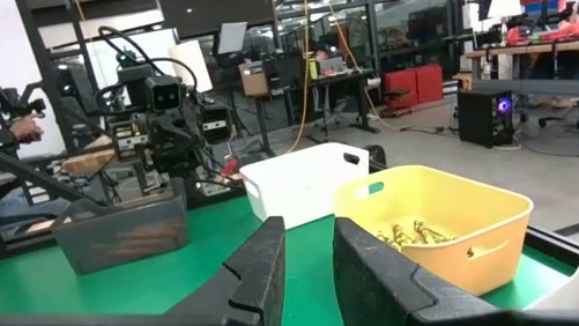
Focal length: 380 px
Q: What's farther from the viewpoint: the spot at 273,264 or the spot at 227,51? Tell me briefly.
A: It's the spot at 227,51.
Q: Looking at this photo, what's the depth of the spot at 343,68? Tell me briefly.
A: Somewhere near 4.37 meters.
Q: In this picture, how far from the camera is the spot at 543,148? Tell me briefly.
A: About 3.03 meters.
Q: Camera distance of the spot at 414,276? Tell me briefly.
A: The camera is 0.07 meters from the spot at 414,276.
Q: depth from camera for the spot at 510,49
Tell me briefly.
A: I'd estimate 3.08 meters.
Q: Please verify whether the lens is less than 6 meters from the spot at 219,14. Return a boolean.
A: True
